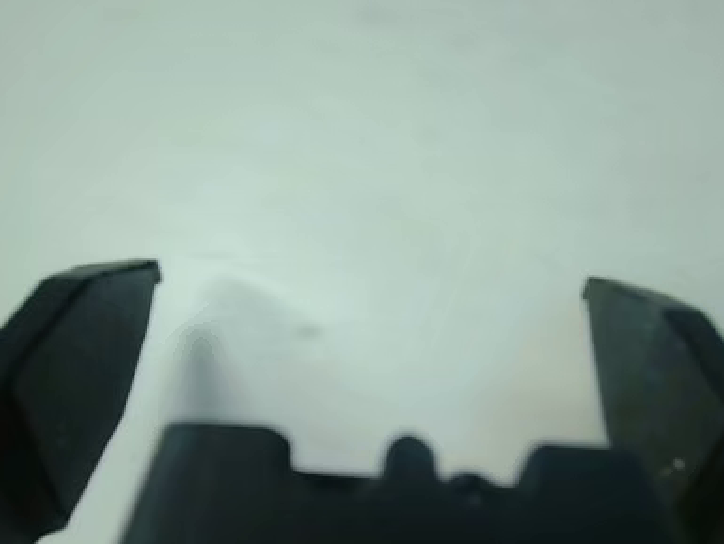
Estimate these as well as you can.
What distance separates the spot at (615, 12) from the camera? ~7.1 in
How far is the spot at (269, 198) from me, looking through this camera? ~7.0 in
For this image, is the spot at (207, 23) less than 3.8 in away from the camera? No
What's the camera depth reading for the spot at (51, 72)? ~7.8 in
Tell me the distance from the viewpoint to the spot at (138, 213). ~7.0 in
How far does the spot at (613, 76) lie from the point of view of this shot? ~7.0 in
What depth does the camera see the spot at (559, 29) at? ~7.2 in
